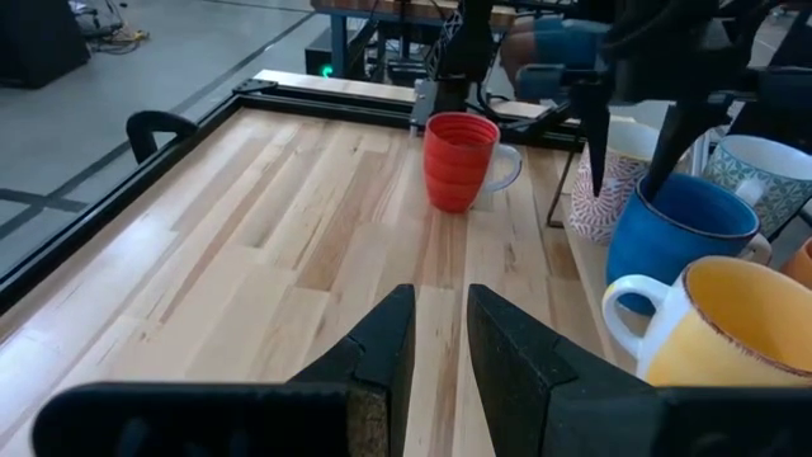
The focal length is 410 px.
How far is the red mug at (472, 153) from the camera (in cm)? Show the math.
Physical span: about 10.6 cm
Edges: (472, 114), (472, 202)
Apparent span = 202 - 114 = 88 px
Depth = focal length * physical span / apparent span = 410 * 10.6 / 88 = 49.4 cm
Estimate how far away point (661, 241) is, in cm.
30.2
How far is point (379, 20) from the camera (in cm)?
171.6
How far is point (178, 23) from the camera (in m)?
3.910
